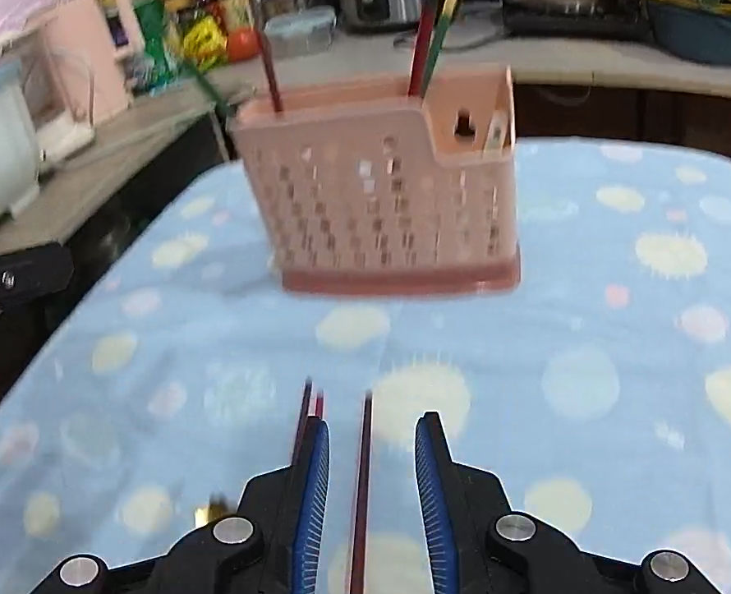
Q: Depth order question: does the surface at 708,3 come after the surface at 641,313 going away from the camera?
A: yep
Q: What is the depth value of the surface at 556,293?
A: approx. 13.5 inches
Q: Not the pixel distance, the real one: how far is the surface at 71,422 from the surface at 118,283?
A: approx. 6.9 inches
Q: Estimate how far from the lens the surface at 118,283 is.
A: approx. 18.5 inches
